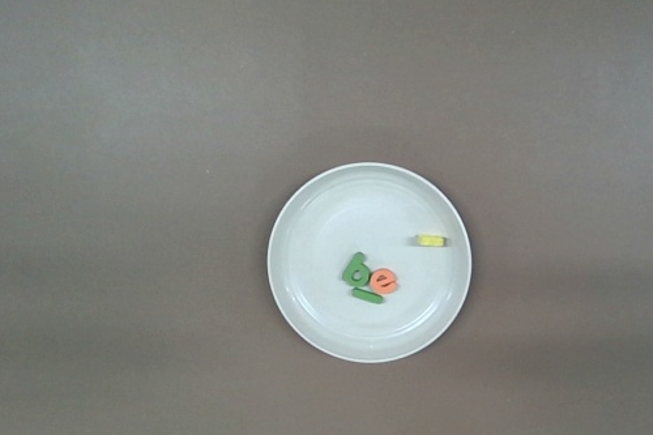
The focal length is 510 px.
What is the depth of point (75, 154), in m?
0.490
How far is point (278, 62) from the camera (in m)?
0.472
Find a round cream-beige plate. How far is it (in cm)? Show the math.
Location: (319, 303)
Opposite edges: (267, 262), (472, 262)
Span in the image = 472 − 267 = 205 px
Real span ≈ 19.9 cm
Depth = focal length × real span ÷ span in the image = 510 × 19.9 ÷ 205 = 49.5 cm
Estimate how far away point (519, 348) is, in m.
0.532
